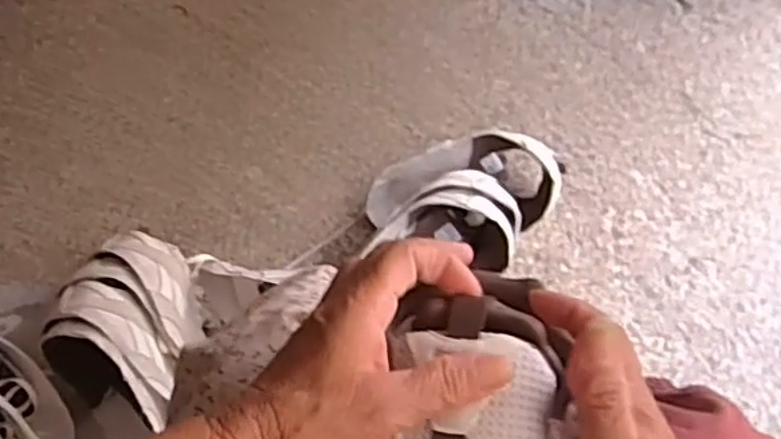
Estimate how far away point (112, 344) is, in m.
0.806
